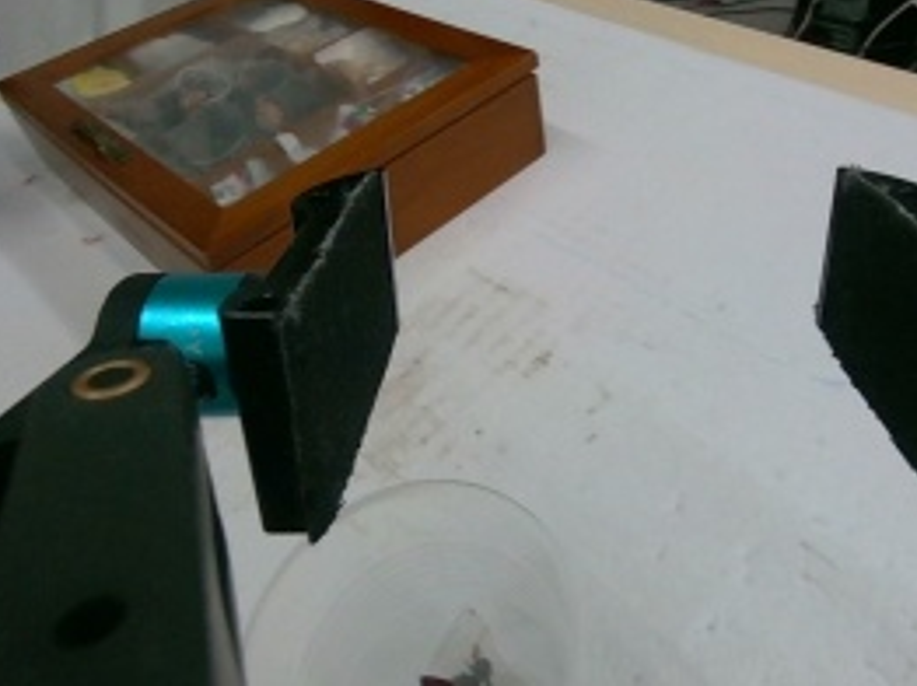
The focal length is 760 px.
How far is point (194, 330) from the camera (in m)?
0.079
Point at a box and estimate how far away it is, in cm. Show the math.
Location: (285, 85)
Edges: (40, 148), (537, 84)
Span in pixels = sqrt((537 - 40)^2 + (148 - 84)^2) = 501 px
Physical span: about 27.9 cm
Depth = focal length * physical span / span in pixels = 760 * 27.9 / 501 = 42.3 cm
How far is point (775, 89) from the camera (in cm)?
46.5
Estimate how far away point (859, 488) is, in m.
0.268
